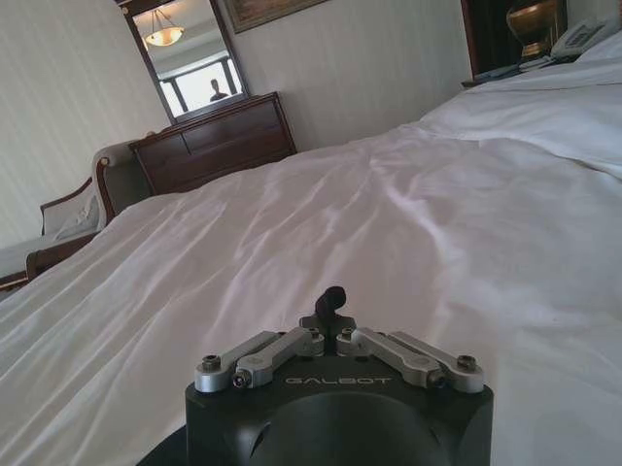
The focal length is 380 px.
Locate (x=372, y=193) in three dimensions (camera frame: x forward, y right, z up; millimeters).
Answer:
(722, 125, 80)

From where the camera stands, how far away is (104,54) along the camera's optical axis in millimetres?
2971

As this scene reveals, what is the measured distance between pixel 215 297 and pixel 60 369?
8.02 inches

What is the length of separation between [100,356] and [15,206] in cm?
374.7

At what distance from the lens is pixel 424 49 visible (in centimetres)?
301.6

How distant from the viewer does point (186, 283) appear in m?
0.569

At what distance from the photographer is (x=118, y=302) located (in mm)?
587

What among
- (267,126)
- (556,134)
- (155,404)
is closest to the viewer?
(155,404)

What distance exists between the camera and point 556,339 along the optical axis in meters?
0.273

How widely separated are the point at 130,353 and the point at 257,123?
8.233 ft

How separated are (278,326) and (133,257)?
505 mm

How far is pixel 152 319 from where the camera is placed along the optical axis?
49.4 cm

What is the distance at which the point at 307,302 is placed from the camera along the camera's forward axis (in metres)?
0.412

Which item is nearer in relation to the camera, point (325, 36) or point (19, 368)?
point (19, 368)

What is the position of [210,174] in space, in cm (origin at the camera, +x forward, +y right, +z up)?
(285.4, -72.0, 46.5)

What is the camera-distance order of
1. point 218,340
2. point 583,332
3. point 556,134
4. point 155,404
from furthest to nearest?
point 556,134 > point 218,340 > point 155,404 > point 583,332

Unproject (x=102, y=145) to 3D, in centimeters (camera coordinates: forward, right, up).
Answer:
(320.7, -172.8, 77.3)

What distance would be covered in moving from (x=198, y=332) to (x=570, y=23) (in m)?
2.400

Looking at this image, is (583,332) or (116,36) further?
(116,36)

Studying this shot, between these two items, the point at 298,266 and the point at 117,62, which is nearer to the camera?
the point at 298,266

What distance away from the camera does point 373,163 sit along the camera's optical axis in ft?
3.140

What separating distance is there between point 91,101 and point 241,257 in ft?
10.478

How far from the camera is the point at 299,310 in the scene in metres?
0.405
